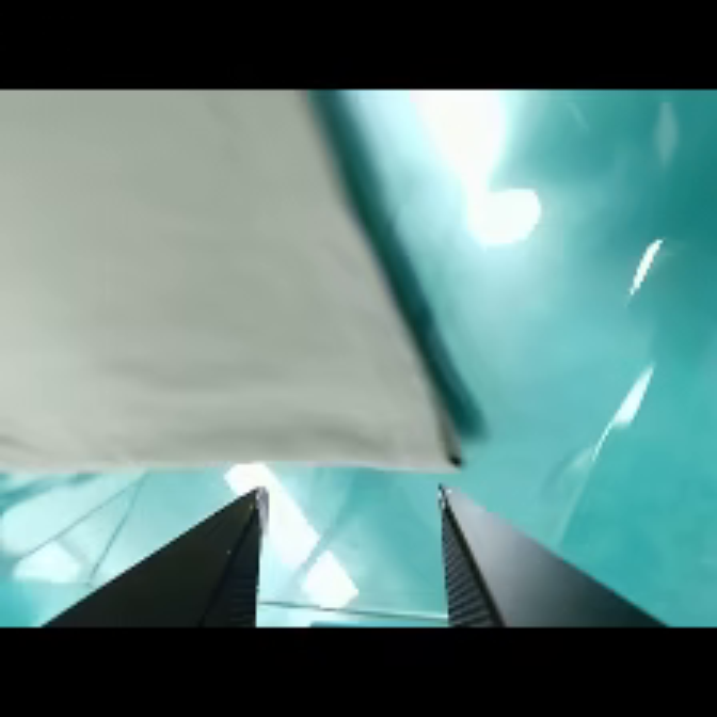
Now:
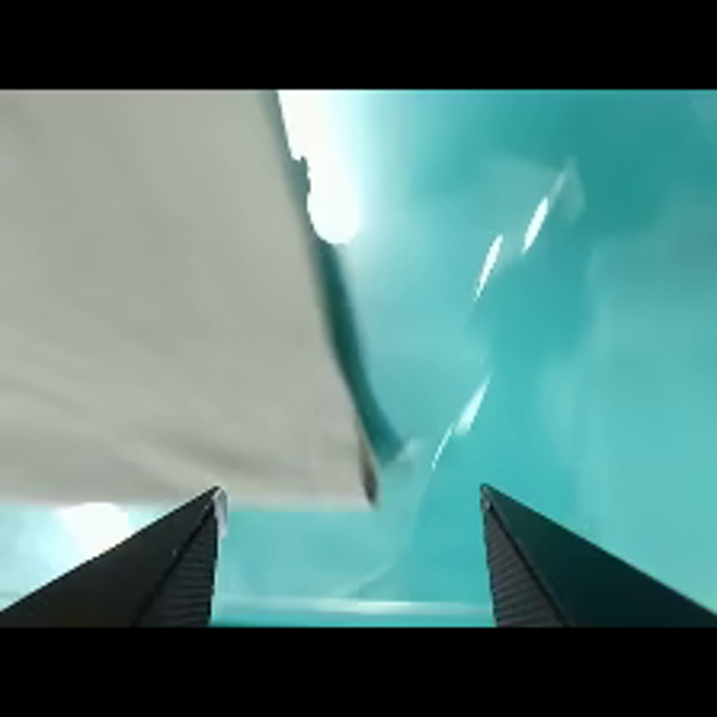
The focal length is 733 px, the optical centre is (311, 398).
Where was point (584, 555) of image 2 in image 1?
on the gripper
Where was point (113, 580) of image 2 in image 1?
on the gripper
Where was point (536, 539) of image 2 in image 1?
on the gripper
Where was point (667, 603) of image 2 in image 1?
on the gripper
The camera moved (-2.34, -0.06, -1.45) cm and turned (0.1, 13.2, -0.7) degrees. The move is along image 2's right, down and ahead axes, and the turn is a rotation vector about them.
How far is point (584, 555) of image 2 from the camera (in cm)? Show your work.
Match in image 1: it moves with the camera, so can't triangulate
Estimated depth: about 12.7 cm
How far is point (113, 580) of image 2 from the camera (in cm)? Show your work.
Match in image 1: it moves with the camera, so can't triangulate
Estimated depth: about 12.0 cm
